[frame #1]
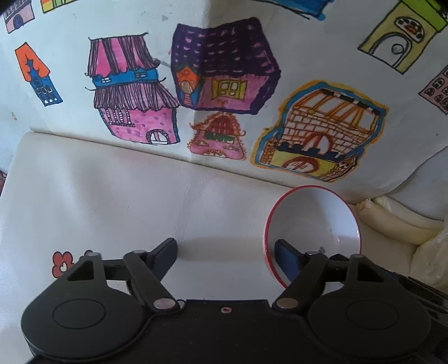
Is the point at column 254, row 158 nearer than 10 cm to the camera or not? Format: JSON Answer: {"answer": false}
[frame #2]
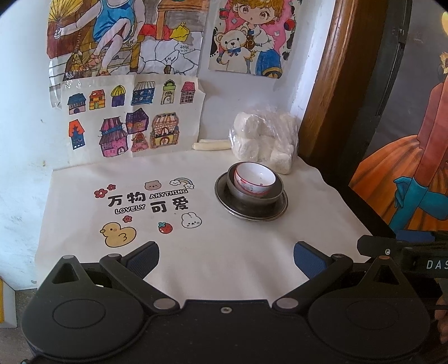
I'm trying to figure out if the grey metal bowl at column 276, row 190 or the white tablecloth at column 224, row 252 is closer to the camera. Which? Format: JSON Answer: {"answer": "white tablecloth"}
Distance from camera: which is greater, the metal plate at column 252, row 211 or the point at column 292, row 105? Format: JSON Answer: {"answer": "point at column 292, row 105"}
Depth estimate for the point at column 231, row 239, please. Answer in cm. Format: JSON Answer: {"answer_cm": 39.5}
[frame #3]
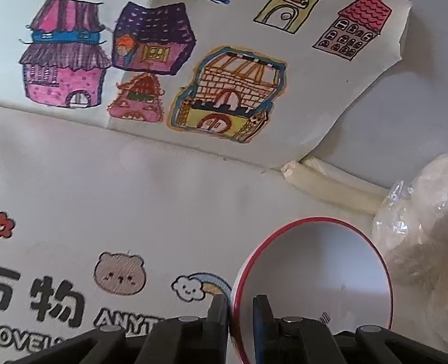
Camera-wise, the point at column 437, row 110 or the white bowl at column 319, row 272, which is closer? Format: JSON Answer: {"answer": "white bowl at column 319, row 272"}
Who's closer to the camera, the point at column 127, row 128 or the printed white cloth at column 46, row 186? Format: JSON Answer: {"answer": "printed white cloth at column 46, row 186"}
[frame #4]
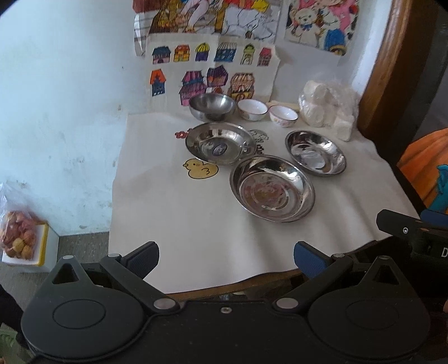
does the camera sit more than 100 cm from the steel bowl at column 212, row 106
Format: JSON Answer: {"answer": false}
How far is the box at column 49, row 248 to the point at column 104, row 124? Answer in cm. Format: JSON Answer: {"answer_cm": 78.5}
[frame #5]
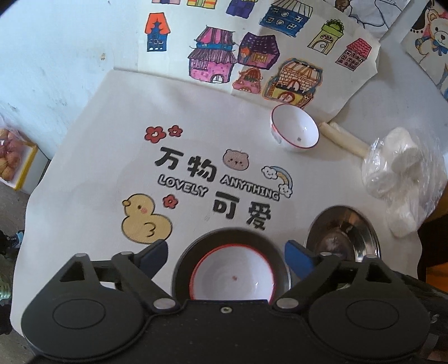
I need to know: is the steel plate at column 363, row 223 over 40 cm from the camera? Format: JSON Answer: {"answer": false}
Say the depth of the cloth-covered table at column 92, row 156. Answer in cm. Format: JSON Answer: {"answer_cm": 25.6}
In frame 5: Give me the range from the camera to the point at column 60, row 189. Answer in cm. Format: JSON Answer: {"answer_cm": 22.7}
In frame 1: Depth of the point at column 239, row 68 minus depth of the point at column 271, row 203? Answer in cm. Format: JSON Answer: {"answer_cm": -9.2}
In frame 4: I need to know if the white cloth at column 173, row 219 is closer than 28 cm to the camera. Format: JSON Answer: {"answer": false}
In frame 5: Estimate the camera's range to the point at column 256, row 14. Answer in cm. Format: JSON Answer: {"answer_cm": 20.8}
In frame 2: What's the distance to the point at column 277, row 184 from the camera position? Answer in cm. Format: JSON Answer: {"answer_cm": 45.5}
